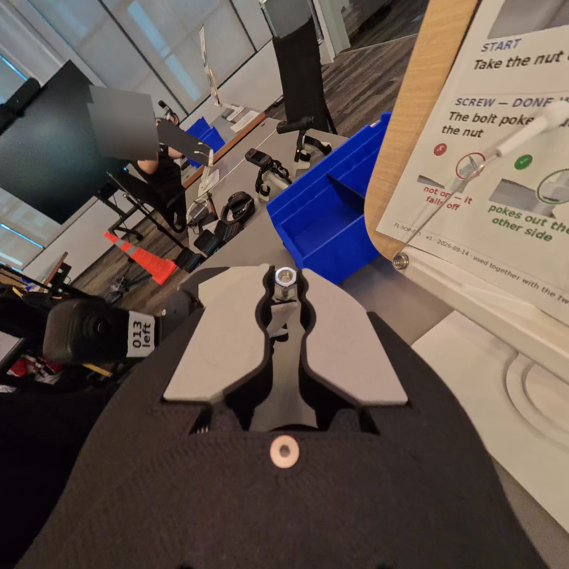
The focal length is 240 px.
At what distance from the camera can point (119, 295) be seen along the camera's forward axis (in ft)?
10.372

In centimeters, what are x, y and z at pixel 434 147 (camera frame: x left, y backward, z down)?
(-9.2, -14.7, -8.4)

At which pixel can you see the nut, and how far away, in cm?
(284, 276), 14.7 cm

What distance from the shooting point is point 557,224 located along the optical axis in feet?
0.351

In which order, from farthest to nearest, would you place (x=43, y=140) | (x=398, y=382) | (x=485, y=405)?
(x=43, y=140) → (x=485, y=405) → (x=398, y=382)

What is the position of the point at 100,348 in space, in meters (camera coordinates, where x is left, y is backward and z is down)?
(0.137, -0.178, 0.048)

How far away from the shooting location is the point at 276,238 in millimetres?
589

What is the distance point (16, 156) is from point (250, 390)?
4347 millimetres

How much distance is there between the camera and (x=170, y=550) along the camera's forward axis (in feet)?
0.126

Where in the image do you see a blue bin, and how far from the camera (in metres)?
[326, 215], 0.527 metres

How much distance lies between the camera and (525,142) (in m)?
0.107

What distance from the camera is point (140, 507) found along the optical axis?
4.3 centimetres

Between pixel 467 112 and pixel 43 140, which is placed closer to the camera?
pixel 467 112

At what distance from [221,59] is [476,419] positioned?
540.8 cm

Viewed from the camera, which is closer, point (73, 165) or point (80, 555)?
point (80, 555)

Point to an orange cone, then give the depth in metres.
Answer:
[144,257], 2.581 metres

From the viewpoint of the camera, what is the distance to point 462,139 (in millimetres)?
136

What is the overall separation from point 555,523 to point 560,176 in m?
0.247

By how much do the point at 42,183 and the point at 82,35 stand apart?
2.115 m

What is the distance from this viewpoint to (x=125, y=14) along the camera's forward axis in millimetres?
3231

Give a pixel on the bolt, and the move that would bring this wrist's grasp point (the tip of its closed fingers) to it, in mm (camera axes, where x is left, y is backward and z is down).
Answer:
(284,294), offset (1, -12, 14)
